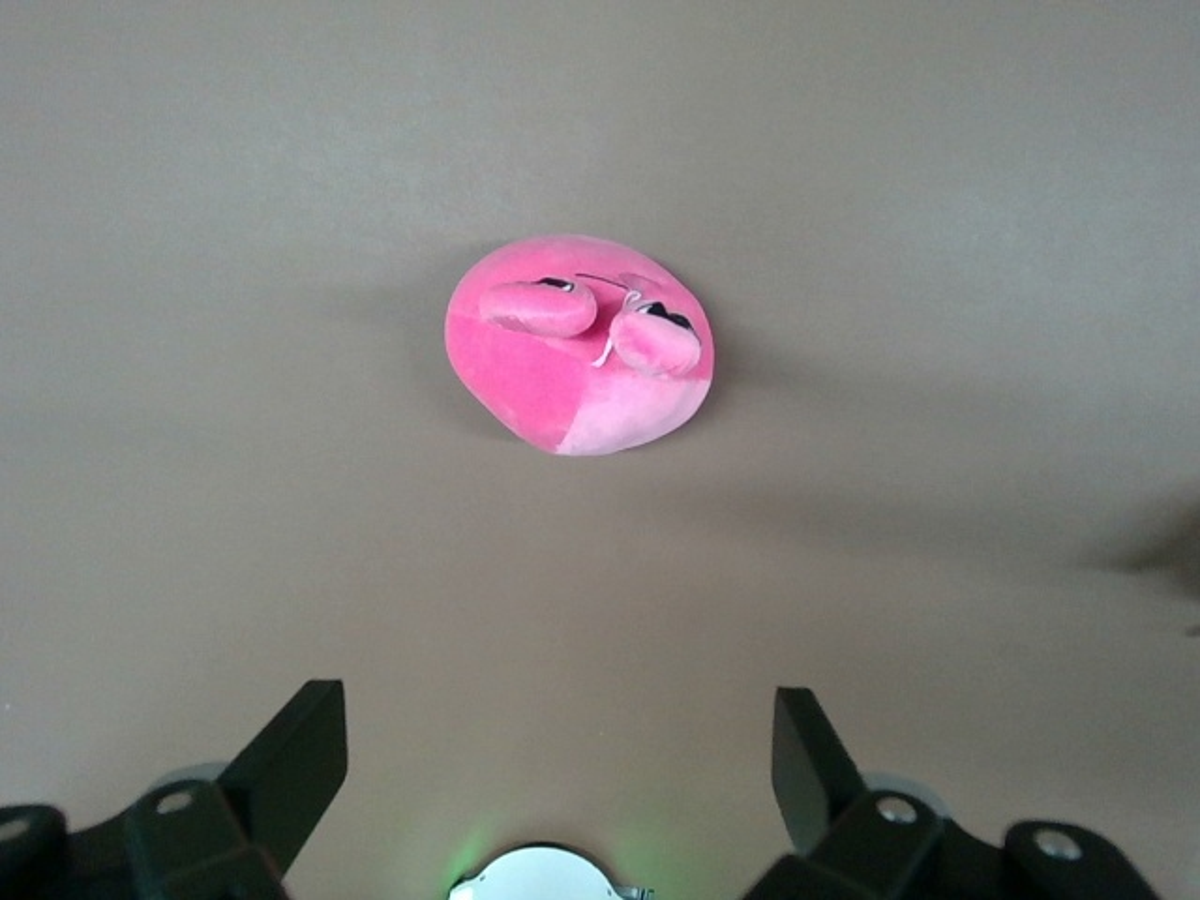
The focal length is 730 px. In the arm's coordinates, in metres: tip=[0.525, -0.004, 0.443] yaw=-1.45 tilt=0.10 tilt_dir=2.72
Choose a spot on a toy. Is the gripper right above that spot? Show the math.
Toy: pixel (576, 338)
Going straight down, the gripper lands at: (621, 441)
Offset right in the picture ≈ -0.019 m
Offset up in the picture ≈ 0.084 m
Picture right, in the arm's axes = (cos(yaw), sin(yaw)) = (cos(-1.45), sin(-1.45)) = (0.121, -0.993)
Picture up, in the arm's axes = (-sin(yaw), cos(yaw)) = (0.993, 0.121)
Move = offset right × picture right + offset up × picture up = -0.019 × (0.121, -0.993) + 0.084 × (0.993, 0.121) = (0.081, 0.029) m
Target = tip + move = (0.525, -0.004) + (0.081, 0.029) = (0.606, 0.025) m
Distance to move = √(0.081² + 0.029²) = 0.086 m
Lined up (within 0.02 m)? 0.086 ≥ 0.02, so no
